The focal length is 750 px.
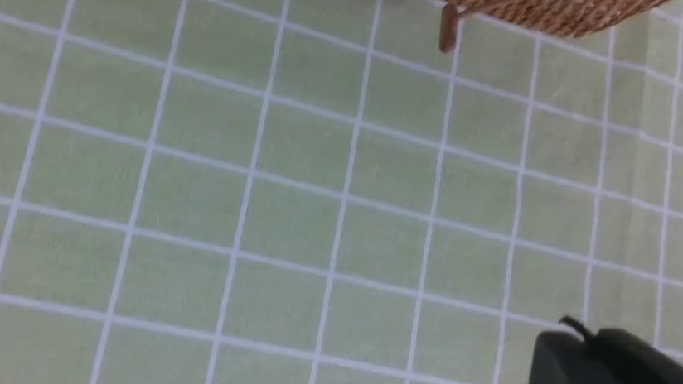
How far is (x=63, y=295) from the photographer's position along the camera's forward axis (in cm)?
30.0

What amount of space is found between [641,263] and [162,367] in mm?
257

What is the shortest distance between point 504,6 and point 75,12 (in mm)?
207

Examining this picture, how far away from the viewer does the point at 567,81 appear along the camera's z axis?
412 mm

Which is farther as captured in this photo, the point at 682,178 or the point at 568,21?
the point at 682,178

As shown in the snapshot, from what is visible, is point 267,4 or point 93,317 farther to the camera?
point 267,4

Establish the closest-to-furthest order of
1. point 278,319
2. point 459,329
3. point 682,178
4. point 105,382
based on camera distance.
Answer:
point 105,382 → point 278,319 → point 459,329 → point 682,178

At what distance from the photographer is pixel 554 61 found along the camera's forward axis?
411 millimetres

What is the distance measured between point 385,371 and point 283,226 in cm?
8.2

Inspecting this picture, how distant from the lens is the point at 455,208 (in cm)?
37.4

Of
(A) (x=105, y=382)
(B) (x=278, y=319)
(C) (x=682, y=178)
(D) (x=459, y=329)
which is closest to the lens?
(A) (x=105, y=382)

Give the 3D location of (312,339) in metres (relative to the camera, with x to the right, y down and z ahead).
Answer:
(-0.013, 0.067, 0.337)

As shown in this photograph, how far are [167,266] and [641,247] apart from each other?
0.25 m

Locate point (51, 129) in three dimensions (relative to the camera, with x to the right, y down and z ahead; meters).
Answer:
(-0.122, -0.026, 0.309)

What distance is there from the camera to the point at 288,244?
1.114ft

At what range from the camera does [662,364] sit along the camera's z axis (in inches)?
4.09

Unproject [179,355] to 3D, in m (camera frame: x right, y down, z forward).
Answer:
(-0.069, 0.070, 0.314)

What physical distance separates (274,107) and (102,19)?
86 mm

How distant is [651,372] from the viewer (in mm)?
101

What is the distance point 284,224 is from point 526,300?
0.430 ft

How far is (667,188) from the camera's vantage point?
42.6 cm

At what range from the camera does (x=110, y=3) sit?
32.7cm

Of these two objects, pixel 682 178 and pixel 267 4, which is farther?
pixel 682 178
